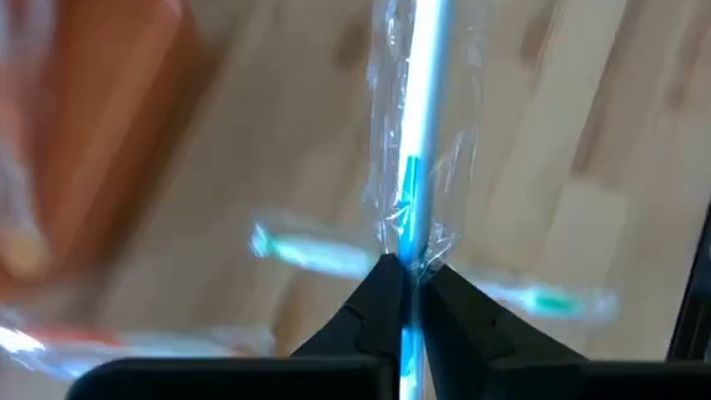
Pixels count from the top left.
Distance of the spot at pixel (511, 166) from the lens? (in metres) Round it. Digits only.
0.24
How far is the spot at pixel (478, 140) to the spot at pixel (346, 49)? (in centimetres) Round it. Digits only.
10
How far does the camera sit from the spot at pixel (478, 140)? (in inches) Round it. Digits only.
10
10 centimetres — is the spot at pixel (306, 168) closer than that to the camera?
No.
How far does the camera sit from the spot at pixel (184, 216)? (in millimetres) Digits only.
229
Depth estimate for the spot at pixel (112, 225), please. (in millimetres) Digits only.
225
